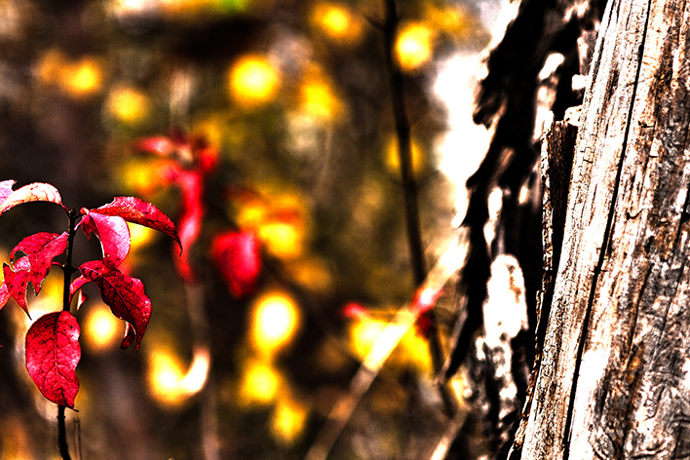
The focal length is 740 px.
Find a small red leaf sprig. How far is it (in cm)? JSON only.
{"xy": [40, 260], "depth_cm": 37.8}
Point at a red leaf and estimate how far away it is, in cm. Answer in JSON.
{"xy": [1, 206], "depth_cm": 35.6}
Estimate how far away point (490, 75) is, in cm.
47.9
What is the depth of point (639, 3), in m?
0.354
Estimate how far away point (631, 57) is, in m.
0.355
